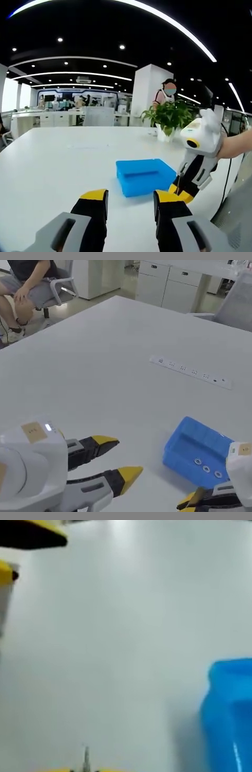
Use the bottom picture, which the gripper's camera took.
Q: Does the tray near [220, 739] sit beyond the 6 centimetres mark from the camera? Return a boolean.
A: True
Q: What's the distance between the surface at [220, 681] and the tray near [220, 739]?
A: 4.3 centimetres.
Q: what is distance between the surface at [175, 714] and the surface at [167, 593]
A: 18.6 centimetres.
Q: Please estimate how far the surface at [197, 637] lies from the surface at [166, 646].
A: 4.2 centimetres.
